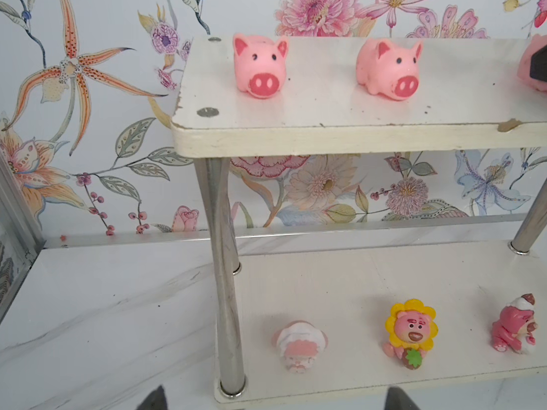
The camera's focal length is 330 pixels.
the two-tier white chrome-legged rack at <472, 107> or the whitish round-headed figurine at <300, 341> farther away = the whitish round-headed figurine
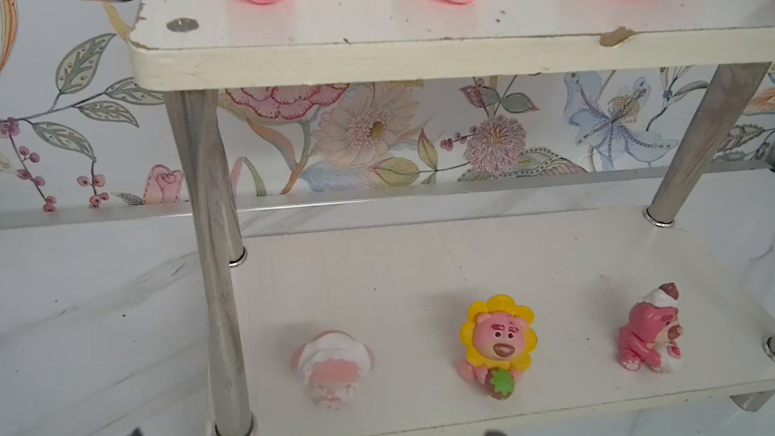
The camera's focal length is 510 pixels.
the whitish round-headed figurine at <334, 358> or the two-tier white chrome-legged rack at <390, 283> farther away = the two-tier white chrome-legged rack
